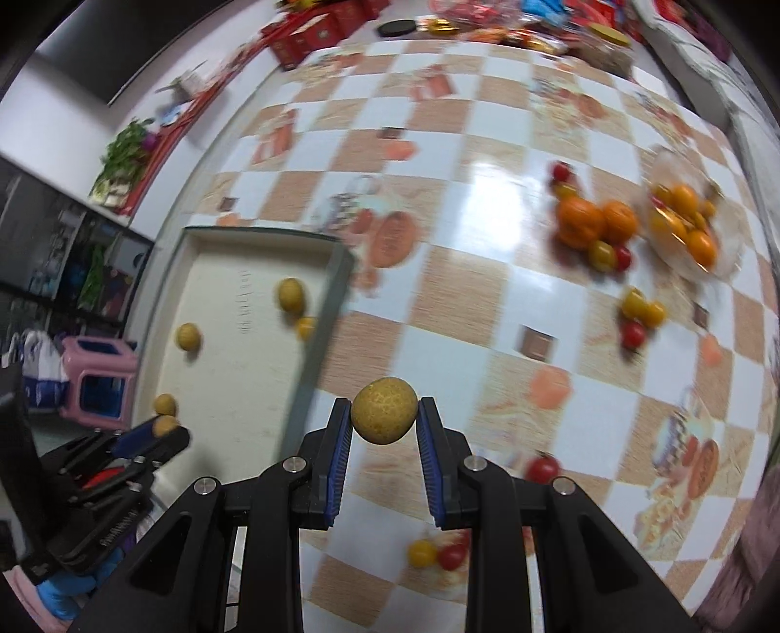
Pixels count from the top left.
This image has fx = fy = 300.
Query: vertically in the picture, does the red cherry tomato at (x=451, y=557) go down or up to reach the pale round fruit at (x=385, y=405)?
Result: up
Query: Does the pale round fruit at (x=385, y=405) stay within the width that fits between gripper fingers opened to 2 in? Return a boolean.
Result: True
